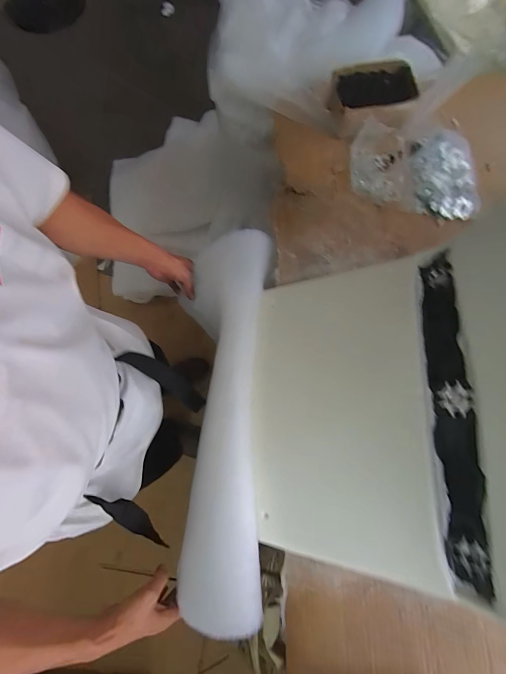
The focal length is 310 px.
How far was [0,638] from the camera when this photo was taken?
0.347 meters

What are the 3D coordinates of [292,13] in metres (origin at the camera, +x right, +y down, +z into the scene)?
(0.089, -0.724, 0.704)

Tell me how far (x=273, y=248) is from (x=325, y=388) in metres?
0.281

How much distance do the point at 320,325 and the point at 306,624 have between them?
0.443 m

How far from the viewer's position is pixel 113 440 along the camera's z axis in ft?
1.349

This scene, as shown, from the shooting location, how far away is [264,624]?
3.413ft

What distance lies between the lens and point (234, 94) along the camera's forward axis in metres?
0.754

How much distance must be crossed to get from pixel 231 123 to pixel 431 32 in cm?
65.8

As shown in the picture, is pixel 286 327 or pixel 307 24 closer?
pixel 286 327

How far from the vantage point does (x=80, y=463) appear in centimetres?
28.1

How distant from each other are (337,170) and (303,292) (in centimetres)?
26.5

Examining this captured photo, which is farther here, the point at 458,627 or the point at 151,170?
the point at 151,170

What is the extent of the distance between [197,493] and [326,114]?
750mm

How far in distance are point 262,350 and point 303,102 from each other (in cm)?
51.9

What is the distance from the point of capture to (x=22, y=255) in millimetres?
256

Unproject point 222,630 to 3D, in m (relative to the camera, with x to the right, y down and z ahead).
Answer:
(-0.041, 0.393, 0.421)

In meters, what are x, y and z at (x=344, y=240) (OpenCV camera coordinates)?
(0.169, -0.180, 0.582)

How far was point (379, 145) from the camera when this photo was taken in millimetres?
636

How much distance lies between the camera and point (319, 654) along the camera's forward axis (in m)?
0.425

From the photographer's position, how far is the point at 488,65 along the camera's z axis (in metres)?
0.803

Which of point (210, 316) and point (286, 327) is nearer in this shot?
point (286, 327)

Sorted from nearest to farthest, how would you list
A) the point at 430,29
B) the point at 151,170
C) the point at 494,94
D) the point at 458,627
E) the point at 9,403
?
the point at 9,403 < the point at 458,627 < the point at 494,94 < the point at 430,29 < the point at 151,170

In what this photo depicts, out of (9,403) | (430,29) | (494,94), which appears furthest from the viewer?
(430,29)
